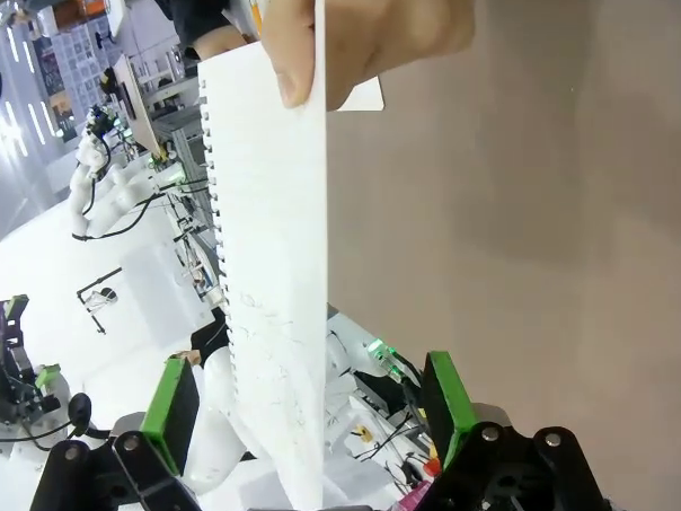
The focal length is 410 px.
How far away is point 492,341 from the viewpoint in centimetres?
37.3

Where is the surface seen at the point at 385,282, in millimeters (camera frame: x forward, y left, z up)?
(504, -55, -33)

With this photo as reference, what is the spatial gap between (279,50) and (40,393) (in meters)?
0.45

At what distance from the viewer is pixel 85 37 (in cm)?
390.1

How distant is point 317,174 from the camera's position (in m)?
0.15

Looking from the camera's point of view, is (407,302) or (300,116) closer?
(300,116)

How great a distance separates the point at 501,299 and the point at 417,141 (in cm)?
15.4

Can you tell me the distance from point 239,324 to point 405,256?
257 millimetres

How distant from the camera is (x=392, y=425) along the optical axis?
1.04m

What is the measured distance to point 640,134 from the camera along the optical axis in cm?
17.3

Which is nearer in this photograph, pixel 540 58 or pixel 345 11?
pixel 345 11

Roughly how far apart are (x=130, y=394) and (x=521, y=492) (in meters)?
2.81

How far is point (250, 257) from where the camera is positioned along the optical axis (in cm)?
19.3

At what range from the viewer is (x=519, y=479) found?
8.3 cm

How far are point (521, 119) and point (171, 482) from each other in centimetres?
26.4

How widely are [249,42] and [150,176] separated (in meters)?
1.94

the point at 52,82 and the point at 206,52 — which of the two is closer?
the point at 206,52

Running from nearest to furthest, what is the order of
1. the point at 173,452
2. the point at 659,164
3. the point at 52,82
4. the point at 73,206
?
1. the point at 173,452
2. the point at 659,164
3. the point at 73,206
4. the point at 52,82

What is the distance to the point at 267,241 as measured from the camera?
0.18 meters

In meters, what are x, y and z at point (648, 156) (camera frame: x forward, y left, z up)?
(0.174, -0.168, 0.055)

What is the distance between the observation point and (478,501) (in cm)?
7.2

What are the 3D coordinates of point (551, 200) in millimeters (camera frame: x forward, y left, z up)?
(248, -141, 38)

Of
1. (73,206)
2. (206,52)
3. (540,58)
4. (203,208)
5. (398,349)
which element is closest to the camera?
(540,58)
